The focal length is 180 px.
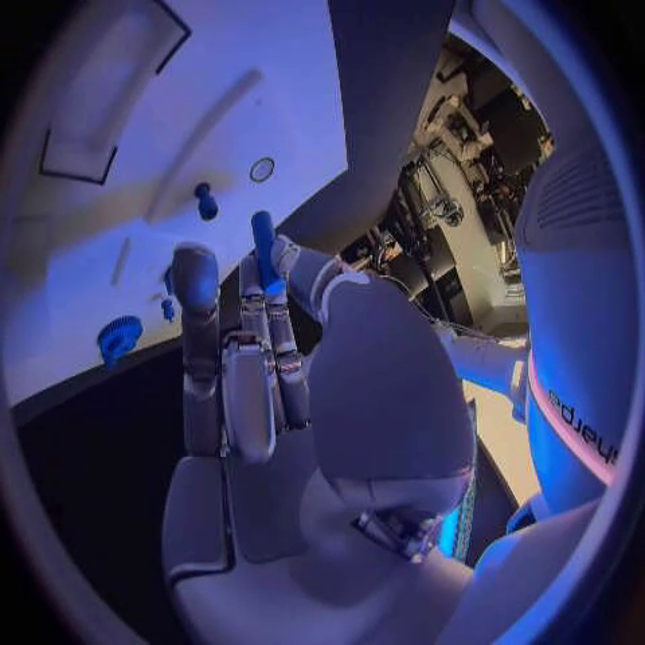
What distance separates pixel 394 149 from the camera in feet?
0.73

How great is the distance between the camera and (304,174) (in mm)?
177

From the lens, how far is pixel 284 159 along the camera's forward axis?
0.460 feet

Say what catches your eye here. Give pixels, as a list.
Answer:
- small blue peg [265,247]

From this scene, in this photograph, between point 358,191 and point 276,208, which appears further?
point 358,191

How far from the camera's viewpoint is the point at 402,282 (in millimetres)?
1312

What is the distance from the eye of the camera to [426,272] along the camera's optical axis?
22.22 inches

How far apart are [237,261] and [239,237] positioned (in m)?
0.06

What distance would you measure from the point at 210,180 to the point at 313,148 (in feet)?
0.34

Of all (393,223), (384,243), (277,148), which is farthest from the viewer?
(384,243)

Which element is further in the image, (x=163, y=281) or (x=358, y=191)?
(x=358, y=191)

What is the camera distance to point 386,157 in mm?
236

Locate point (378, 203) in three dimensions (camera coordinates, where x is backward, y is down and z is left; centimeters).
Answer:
(-42.2, -25.1, -15.8)

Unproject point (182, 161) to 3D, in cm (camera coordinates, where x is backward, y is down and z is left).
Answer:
(-7.8, -8.2, 8.7)

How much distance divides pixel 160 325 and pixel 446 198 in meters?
1.65

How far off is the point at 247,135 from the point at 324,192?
0.531 ft

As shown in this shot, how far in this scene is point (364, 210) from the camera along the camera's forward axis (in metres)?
0.41

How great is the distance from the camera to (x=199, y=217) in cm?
12.8
